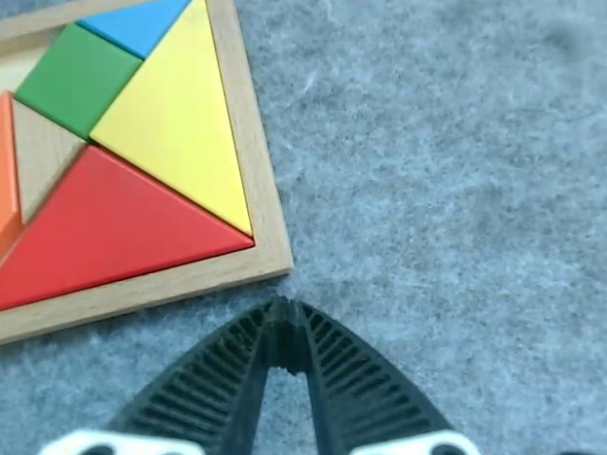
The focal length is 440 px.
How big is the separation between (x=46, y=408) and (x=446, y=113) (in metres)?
0.162

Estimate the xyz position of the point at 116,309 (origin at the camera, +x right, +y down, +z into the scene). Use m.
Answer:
(-0.058, 0.025, 0.138)

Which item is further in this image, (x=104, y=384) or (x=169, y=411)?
(x=104, y=384)

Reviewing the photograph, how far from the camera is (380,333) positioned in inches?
5.35

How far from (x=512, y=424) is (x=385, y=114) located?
0.346ft

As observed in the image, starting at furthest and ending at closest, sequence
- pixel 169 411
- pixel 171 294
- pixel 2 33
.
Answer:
pixel 2 33
pixel 171 294
pixel 169 411

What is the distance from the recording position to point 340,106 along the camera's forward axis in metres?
0.155

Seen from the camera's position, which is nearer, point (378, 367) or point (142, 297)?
point (378, 367)

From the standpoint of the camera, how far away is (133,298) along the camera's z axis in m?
0.138

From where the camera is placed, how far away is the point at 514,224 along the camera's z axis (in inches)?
5.49

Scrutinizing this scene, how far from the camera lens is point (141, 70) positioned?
0.155m

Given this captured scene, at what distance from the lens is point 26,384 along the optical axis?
142 mm

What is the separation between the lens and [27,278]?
14.1cm

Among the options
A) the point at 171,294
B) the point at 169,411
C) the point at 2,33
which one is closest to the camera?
the point at 169,411

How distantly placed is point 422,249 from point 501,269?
0.082 feet

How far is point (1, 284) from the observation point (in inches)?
5.57

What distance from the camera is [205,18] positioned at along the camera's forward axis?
0.520 feet

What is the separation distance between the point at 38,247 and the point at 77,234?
1.3 centimetres

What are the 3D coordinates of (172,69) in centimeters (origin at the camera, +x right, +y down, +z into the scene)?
(-4.5, -5.5, 15.4)

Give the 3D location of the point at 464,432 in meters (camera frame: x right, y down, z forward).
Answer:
(0.047, 0.060, 0.127)

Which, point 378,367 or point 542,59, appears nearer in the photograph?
point 378,367

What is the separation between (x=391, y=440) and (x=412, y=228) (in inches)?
2.99

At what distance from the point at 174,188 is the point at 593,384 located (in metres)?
0.142
